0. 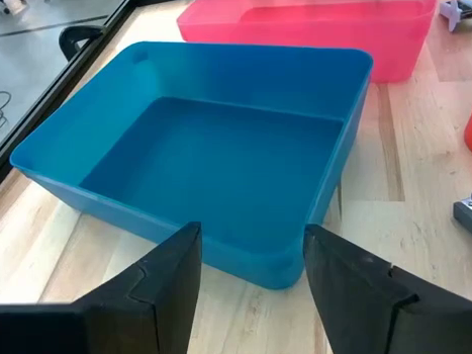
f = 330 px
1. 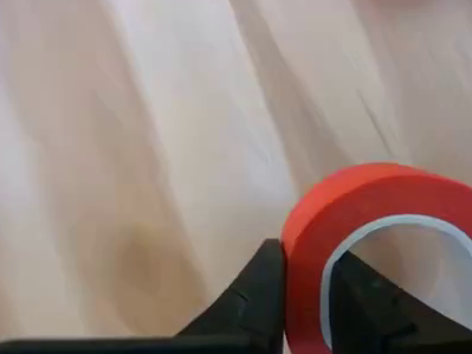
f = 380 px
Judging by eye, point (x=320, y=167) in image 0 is 273mm from the camera.
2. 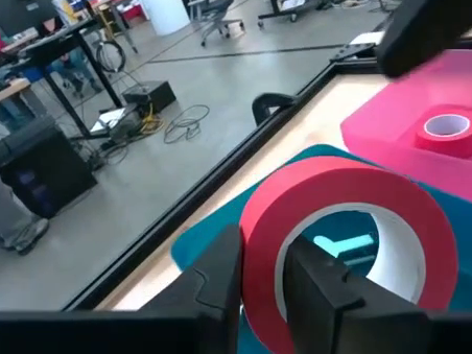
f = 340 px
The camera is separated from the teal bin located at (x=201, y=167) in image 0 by 303mm.
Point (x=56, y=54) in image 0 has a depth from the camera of 2835mm.
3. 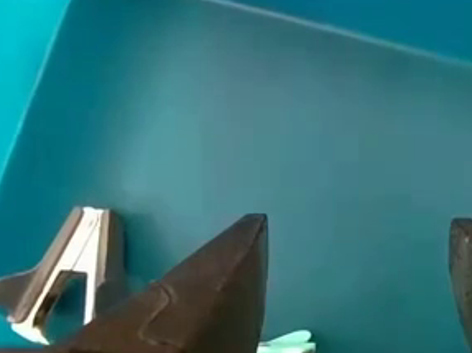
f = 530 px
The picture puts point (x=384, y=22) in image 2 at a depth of 3063mm.
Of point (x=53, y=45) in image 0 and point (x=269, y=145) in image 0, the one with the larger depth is point (x=53, y=45) in image 0.
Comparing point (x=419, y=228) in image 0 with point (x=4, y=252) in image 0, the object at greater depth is point (x=4, y=252) in image 0.
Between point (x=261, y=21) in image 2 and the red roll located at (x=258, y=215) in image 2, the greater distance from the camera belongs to point (x=261, y=21) in image 2.
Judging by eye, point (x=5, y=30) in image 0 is 3561mm from the camera.
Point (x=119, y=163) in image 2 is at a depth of 2871mm.
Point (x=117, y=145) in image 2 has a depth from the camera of 3187mm.
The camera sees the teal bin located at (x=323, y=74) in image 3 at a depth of 205mm.
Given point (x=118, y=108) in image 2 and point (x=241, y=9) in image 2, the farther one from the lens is point (x=241, y=9) in image 2.
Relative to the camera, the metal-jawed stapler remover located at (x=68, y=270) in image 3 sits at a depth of 222mm.
